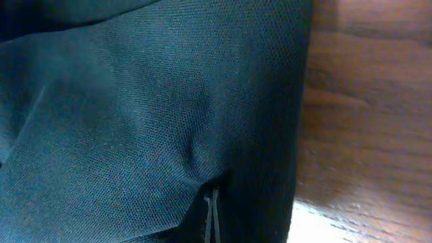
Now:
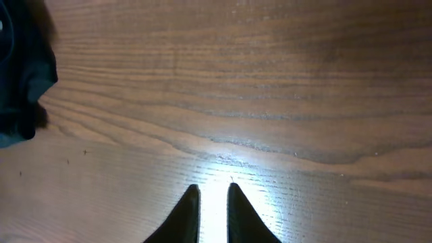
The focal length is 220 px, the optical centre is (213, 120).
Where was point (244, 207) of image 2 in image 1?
on the gripper
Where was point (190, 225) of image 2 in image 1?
on the gripper
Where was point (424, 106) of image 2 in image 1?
out of view
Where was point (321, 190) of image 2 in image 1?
out of view
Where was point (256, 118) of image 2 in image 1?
out of view
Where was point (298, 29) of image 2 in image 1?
out of view
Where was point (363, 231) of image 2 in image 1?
out of view
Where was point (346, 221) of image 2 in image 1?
out of view
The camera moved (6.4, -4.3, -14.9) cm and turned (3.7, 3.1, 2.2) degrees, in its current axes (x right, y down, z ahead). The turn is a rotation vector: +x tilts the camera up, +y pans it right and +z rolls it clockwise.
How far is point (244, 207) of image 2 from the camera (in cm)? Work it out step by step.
Match in image 1: it moves with the camera, so can't triangulate
Estimated depth ≈ 7.1 cm
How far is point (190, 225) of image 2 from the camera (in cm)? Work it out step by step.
Match in image 1: it moves with the camera, so can't triangulate
Estimated depth ≈ 6.4 cm
